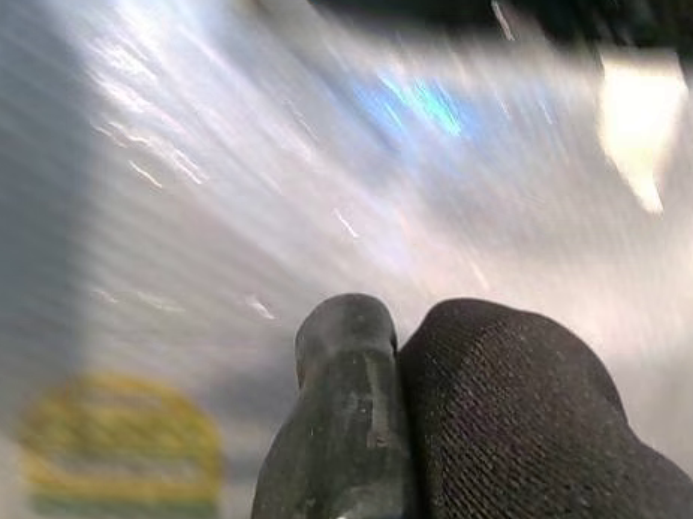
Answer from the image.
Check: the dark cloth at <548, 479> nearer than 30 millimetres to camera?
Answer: no
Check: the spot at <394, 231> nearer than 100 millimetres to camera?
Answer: no
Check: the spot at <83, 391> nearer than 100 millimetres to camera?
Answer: no
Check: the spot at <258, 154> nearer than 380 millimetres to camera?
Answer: yes
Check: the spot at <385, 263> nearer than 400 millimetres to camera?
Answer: yes
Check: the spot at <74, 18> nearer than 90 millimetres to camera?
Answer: no
